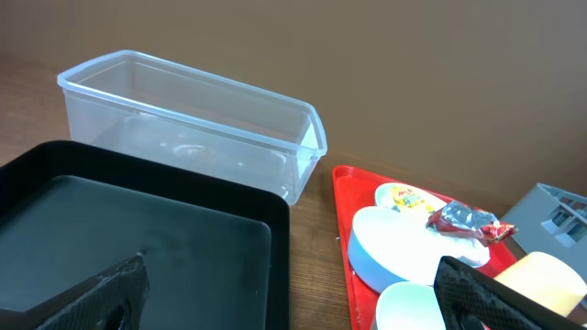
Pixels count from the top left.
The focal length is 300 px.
Right now, the black tray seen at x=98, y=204 is 29.4 cm from the gripper tips.
